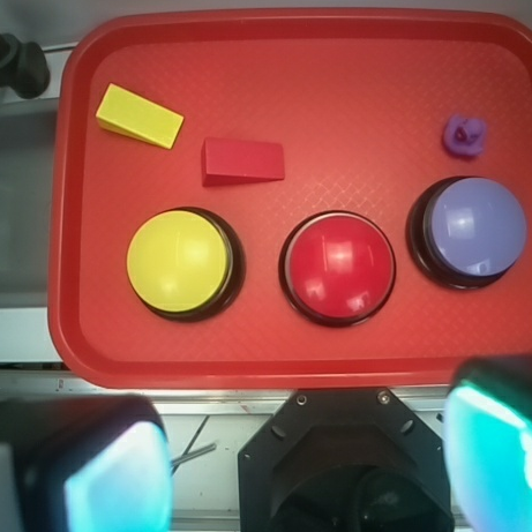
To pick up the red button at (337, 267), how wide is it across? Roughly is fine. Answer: ~3 inches
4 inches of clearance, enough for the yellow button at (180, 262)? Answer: Yes
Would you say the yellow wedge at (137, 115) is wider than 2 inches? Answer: No
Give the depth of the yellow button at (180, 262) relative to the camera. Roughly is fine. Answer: ~10 inches
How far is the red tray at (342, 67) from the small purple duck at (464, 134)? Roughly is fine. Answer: ~4 inches
